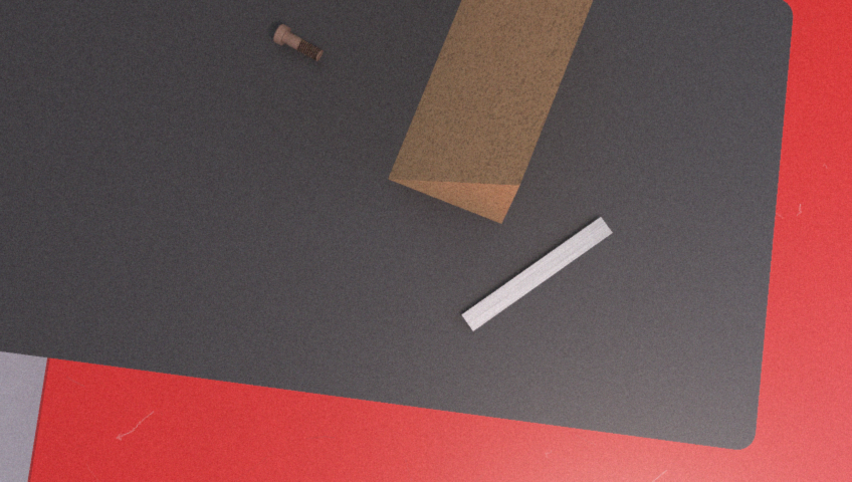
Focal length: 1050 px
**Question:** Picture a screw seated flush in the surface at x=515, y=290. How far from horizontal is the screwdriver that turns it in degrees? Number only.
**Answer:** 90

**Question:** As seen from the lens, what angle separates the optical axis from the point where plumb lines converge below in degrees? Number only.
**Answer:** 8

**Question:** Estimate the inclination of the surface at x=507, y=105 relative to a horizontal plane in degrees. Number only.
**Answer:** 60

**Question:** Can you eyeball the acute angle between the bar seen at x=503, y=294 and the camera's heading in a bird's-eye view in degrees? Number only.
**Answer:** 55

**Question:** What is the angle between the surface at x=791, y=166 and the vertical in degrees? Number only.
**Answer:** 90

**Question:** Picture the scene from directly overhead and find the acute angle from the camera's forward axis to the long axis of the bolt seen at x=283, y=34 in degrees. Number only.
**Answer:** 60

